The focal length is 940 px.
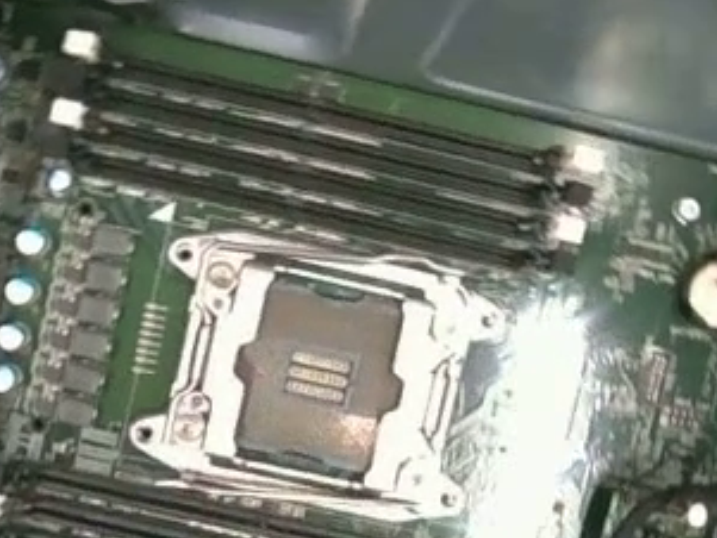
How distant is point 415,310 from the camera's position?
28.6cm

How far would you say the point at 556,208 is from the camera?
28.9cm

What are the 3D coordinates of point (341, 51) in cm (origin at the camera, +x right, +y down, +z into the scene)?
(-0.6, -6.3, 28.5)

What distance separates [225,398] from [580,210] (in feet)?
0.39

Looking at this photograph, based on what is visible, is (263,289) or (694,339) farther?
(694,339)

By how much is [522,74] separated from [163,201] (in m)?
0.11

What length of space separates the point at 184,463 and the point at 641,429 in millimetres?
141

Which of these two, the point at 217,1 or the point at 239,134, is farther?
the point at 239,134

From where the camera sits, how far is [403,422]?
283mm

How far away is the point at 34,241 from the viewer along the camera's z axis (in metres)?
0.27

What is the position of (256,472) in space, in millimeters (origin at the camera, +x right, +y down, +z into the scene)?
(-31, 61, 278)

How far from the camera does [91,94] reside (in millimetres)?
271

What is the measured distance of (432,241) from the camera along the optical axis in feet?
0.95

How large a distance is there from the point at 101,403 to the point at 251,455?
0.158ft

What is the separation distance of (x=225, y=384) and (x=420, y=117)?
0.10 meters

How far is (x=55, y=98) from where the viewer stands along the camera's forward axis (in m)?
0.27

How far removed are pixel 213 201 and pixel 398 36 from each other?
0.234 feet

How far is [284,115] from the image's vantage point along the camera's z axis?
0.953 ft

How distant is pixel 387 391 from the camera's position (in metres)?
0.28

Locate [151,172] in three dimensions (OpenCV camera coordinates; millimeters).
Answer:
(-62, -29, 281)

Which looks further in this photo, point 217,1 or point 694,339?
point 694,339
